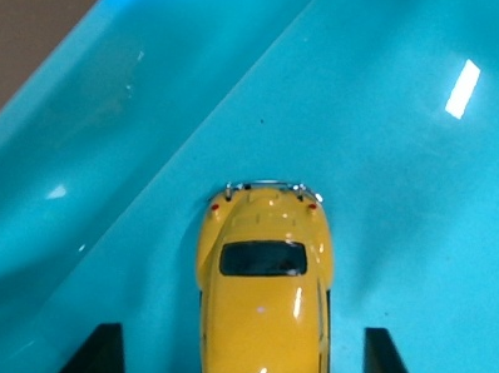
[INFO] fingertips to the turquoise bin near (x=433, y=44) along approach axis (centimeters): 2.8
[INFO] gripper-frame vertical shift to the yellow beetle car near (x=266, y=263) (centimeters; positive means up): 3.2
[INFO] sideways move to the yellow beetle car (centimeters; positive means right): 0.7
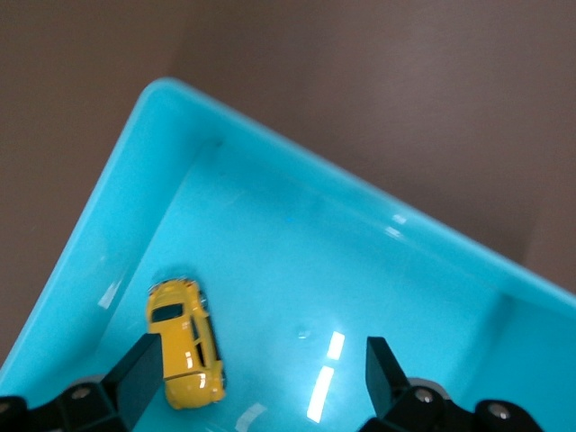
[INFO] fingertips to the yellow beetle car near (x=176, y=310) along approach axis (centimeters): 10.5
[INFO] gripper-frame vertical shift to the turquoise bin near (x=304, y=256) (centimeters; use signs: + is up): 1.0
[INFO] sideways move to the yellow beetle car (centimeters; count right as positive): -7.6
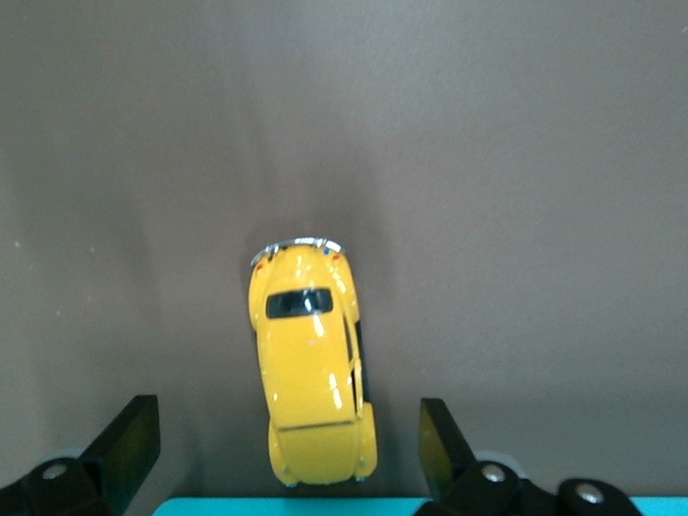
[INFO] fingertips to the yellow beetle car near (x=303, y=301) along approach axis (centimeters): 2.0
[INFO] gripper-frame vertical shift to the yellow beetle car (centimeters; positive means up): 3.5
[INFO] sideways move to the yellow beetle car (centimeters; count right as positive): 0.3
